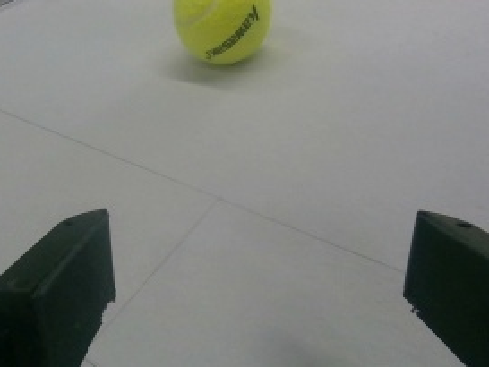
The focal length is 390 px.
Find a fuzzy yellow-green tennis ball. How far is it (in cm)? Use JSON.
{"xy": [223, 24], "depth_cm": 24.1}
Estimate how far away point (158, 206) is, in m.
0.194
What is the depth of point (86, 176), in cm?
21.6
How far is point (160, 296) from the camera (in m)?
0.159
